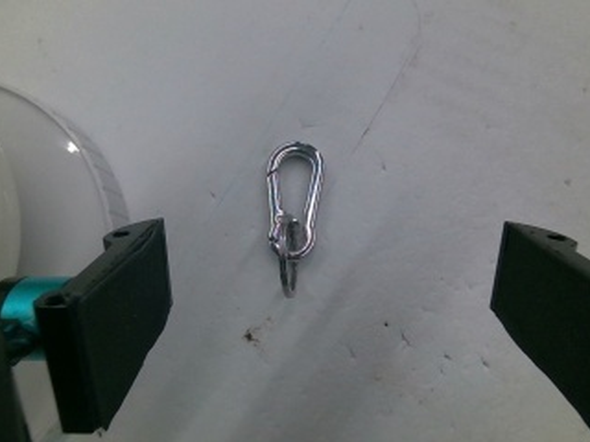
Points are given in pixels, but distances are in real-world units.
Judging from the image, how far is the spot at (292, 19) from the spot at (432, 406)? Reply in plain English.

Between the spot at (292, 19) and the spot at (432, 406), the distance is 6.6 inches.

Is there a small silver carabiner in this image?

yes

